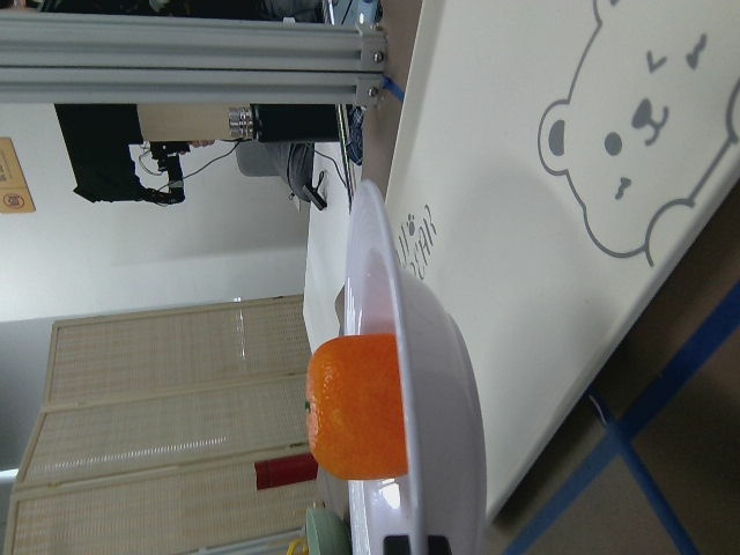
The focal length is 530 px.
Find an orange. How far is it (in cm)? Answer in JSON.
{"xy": [353, 384], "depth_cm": 19.5}
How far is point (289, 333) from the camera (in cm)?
242.3
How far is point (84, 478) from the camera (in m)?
1.849
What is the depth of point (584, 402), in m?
0.262
